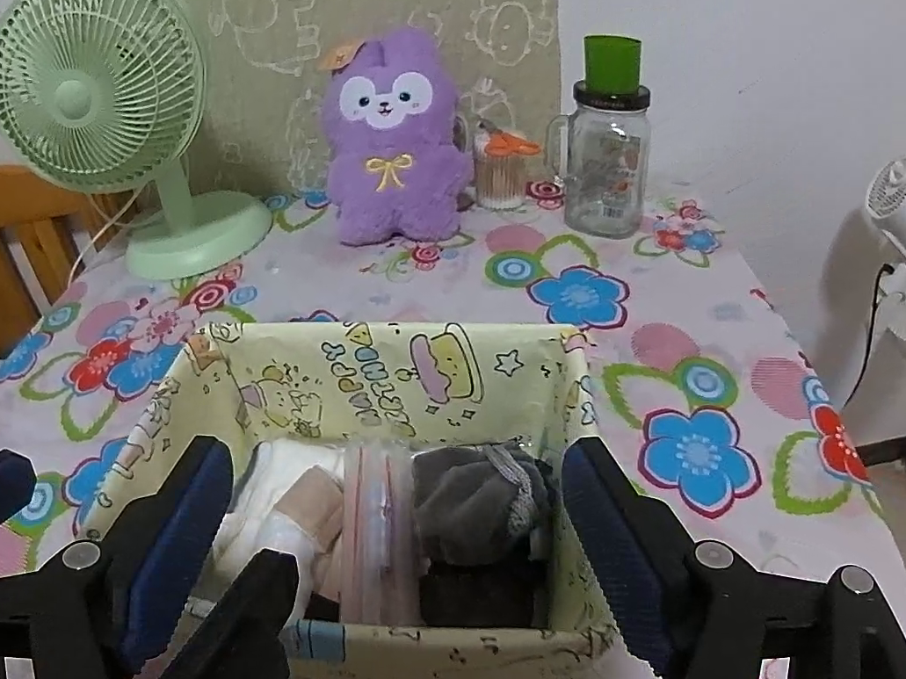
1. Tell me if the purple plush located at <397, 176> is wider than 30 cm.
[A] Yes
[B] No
B
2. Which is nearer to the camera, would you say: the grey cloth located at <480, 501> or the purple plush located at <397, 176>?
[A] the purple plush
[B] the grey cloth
B
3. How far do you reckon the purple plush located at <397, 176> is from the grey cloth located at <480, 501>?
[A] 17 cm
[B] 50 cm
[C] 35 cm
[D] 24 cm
C
